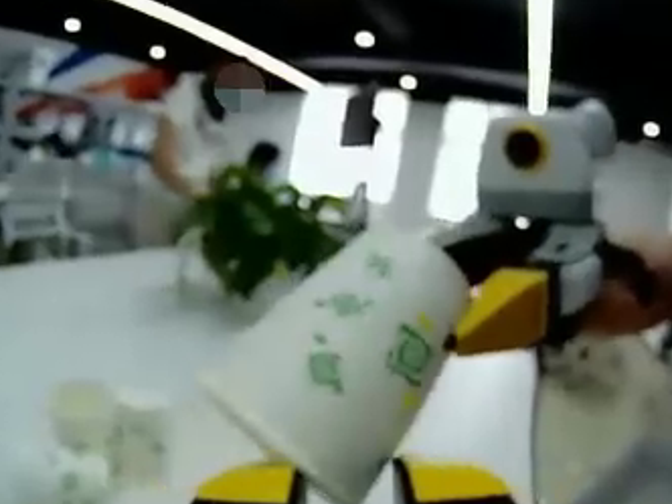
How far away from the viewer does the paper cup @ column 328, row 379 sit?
Around 4.3 in.
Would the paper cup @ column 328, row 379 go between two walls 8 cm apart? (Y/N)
Y
